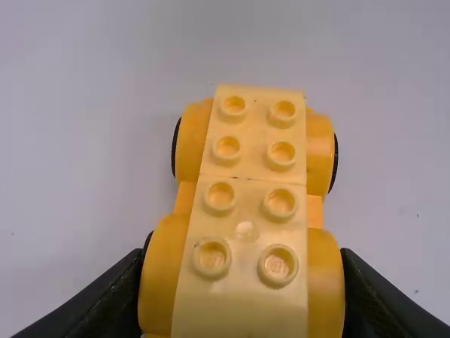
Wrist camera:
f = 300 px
Question: Figure out the distance from the fingertips to the pale blocks seen at column 245, row 231. Give it in cm.
Answer: 2.4cm

